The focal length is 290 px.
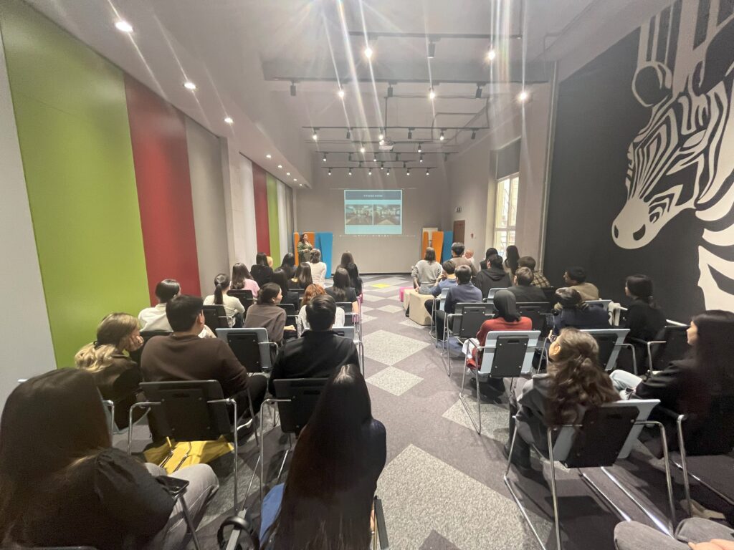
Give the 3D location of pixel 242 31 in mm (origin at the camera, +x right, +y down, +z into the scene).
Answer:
(-1555, -3052, 3584)

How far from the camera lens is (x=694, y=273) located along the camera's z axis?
2.74 m

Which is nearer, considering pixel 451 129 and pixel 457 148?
pixel 451 129

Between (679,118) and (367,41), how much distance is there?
3.62 m

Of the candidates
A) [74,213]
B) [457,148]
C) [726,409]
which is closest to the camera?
[726,409]

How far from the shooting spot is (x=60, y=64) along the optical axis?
237cm

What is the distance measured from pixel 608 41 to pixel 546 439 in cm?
485

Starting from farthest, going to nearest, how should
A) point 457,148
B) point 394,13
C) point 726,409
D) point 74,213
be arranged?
point 457,148
point 394,13
point 74,213
point 726,409

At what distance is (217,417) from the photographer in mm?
1674

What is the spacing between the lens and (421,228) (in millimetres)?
11281

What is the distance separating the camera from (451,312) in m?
3.74

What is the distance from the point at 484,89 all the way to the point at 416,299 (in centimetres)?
395

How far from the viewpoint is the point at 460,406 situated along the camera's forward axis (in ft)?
9.13

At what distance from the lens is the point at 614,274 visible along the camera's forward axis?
366 cm

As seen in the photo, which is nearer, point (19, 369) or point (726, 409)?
point (726, 409)

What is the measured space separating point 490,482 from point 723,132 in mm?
3514

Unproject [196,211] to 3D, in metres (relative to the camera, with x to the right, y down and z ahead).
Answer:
(-2.73, -1.02, 4.60)

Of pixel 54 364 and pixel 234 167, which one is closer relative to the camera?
pixel 54 364

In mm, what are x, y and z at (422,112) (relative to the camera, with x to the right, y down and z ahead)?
(1266, -3700, 6531)

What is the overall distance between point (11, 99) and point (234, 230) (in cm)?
359

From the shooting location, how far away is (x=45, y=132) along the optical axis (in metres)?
2.24

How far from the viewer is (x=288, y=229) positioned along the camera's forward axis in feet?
34.3

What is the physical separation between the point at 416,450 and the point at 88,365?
2.29 m
